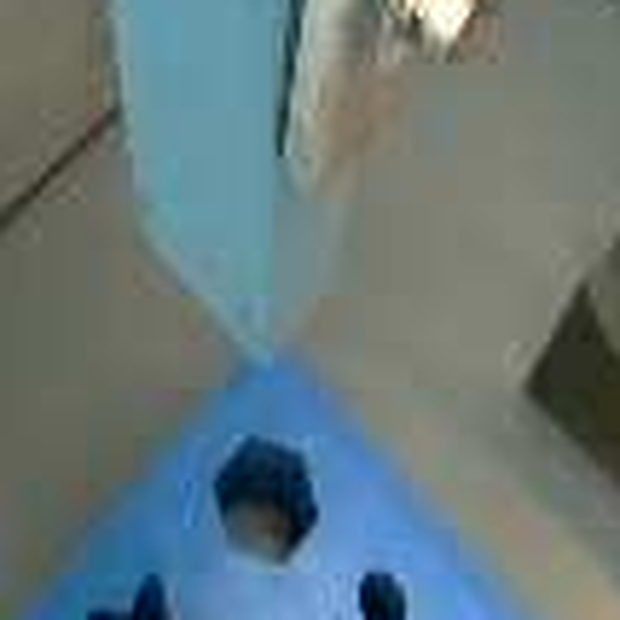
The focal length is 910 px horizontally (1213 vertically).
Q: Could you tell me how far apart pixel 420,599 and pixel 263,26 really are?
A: Close to 28.3 centimeters.
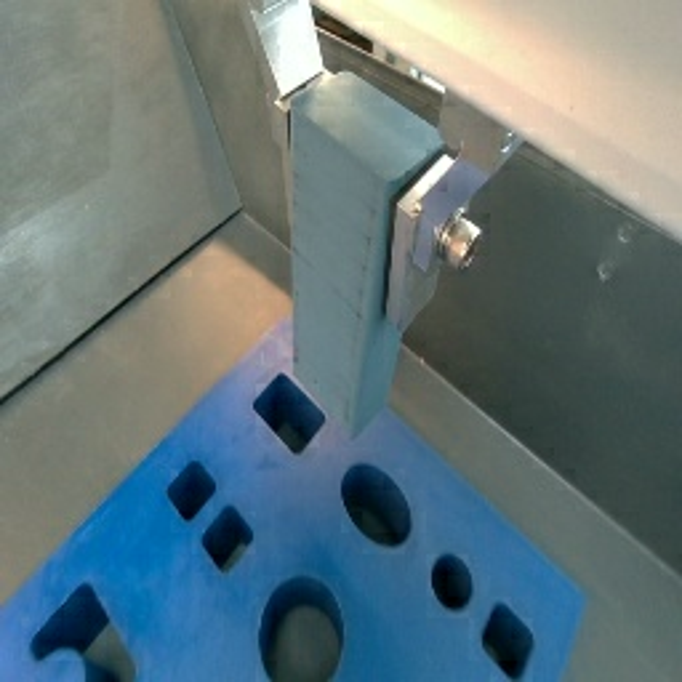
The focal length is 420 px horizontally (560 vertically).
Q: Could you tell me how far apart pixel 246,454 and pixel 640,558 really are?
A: Close to 27.3 centimeters.
